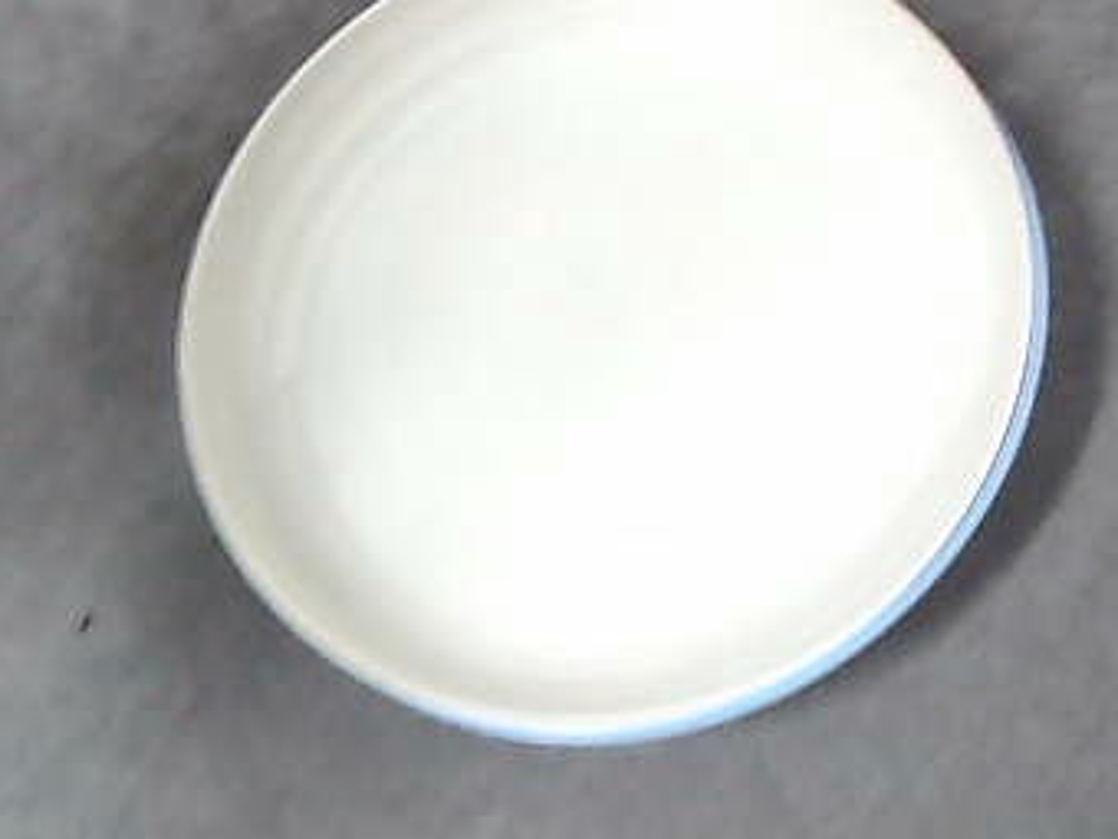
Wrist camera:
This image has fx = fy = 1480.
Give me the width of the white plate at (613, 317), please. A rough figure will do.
8 inches

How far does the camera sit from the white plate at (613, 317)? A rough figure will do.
15 inches

